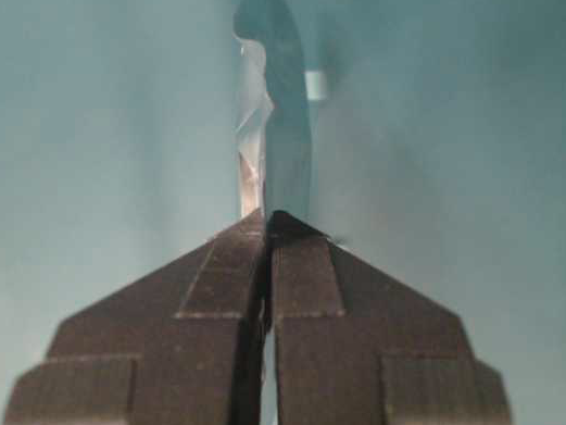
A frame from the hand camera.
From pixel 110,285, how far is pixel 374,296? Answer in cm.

It's about 30.7 centimetres.

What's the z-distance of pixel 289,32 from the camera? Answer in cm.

About 31.1 centimetres.

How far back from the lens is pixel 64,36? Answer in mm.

It's 334 millimetres away.

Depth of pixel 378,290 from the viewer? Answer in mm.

The camera is 99 millimetres from pixel 378,290.

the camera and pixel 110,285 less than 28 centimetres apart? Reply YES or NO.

NO

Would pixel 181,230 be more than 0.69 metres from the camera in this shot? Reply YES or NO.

NO

